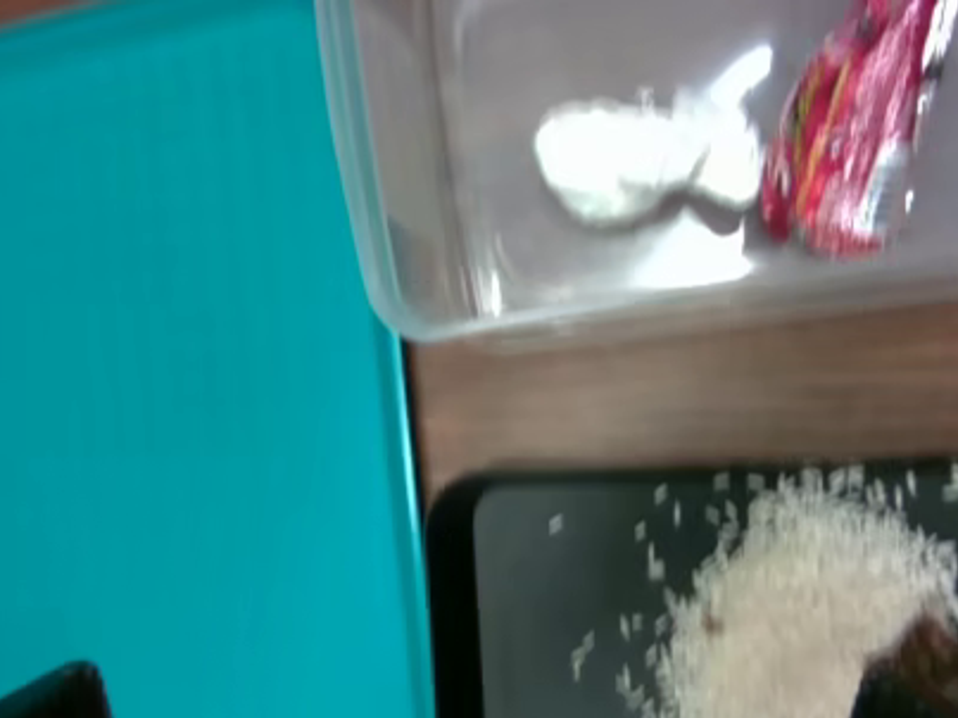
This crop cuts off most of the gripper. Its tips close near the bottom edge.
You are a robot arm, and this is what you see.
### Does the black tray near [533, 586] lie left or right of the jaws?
right

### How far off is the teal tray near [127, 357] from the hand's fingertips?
33.9 centimetres

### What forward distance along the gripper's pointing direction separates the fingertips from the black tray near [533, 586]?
20.4 centimetres

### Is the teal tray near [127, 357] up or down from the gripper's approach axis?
down

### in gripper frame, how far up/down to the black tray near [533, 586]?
13.1 centimetres down

